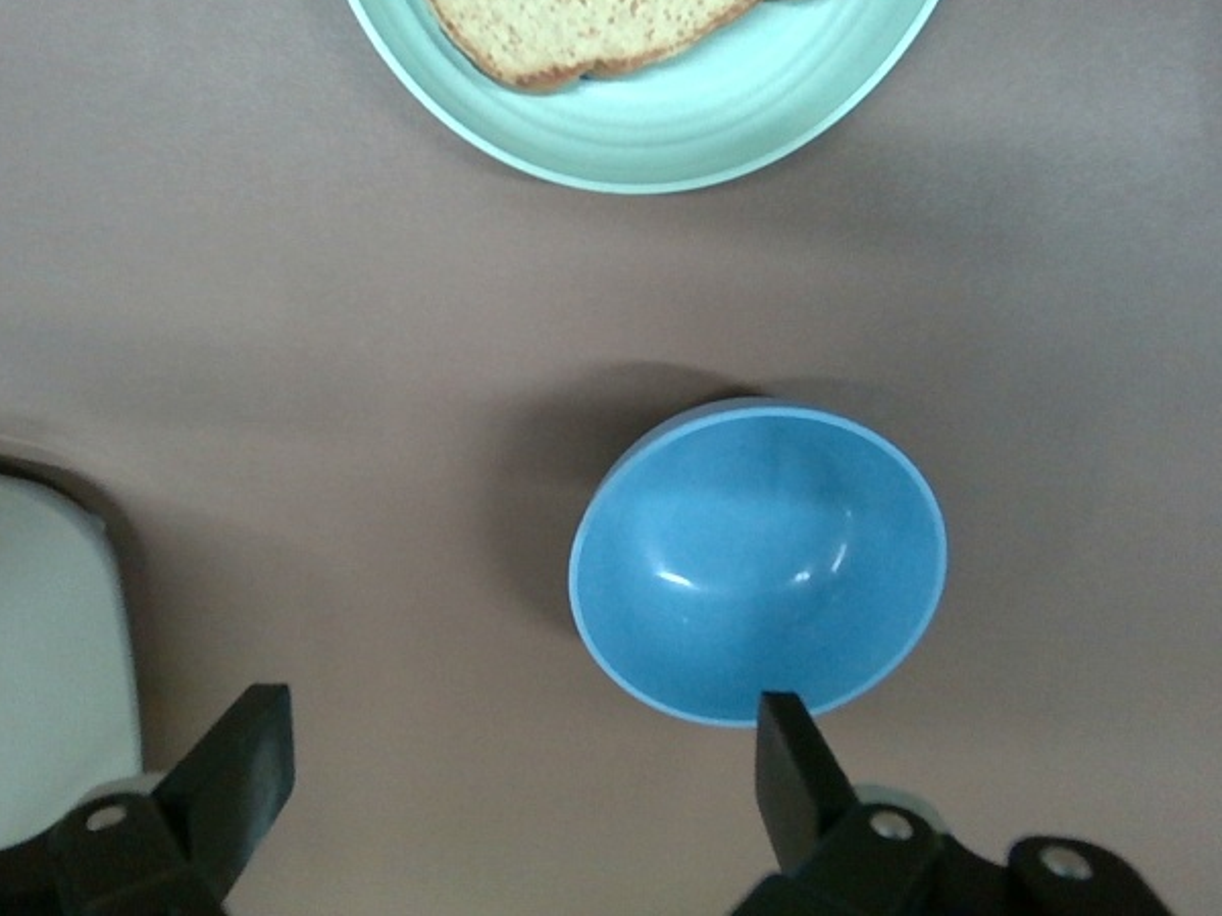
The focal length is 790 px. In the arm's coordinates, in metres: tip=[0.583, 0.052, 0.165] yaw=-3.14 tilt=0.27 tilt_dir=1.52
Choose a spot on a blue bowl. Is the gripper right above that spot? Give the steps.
Blue bowl: at (757, 553)
Going straight down, the gripper lands at: (554, 443)
Offset right in the image ≈ 0.085 m
Offset up in the image ≈ -0.047 m
Image right, in the arm's axes = (cos(yaw), sin(yaw)) = (cos(-3.14), sin(-3.14)) = (-1.000, -0.002)
Image up, in the arm's axes = (-sin(yaw), cos(yaw)) = (0.002, -1.000)
Move = offset right × image right + offset up × image up = 0.085 × (-1.000, -0.002) + (-0.047) × (0.002, -1.000) = (-0.085, 0.047) m
Goal = tip + move = (0.583, 0.052) + (-0.085, 0.047) = (0.498, 0.099) m
Distance to move = √((-0.085)² + 0.047²) = 0.097 m
Lined up (within 0.02 m)? 0.097 ≥ 0.02, so no
